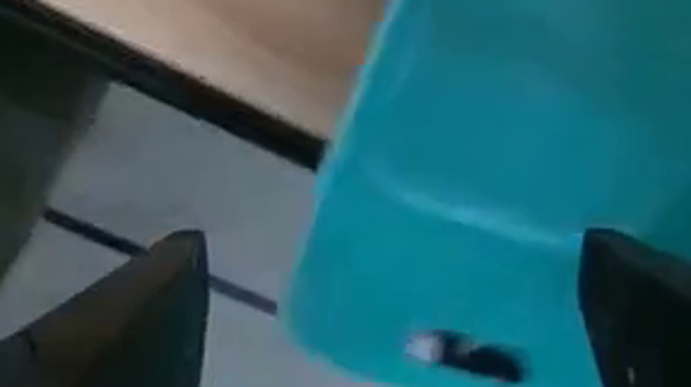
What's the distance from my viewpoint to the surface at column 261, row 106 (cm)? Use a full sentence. The surface at column 261, row 106 appears at a camera distance of 30.0 centimetres.
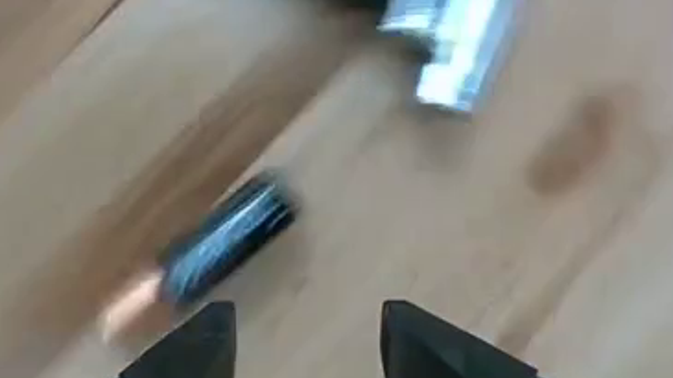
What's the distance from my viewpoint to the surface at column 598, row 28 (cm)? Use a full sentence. The surface at column 598, row 28 appears at a camera distance of 17.3 centimetres.
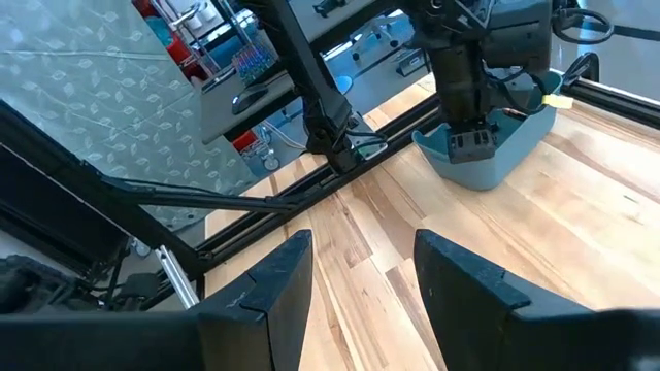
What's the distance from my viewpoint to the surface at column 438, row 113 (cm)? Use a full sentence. The surface at column 438, row 113 appears at a camera distance of 65.3 centimetres.
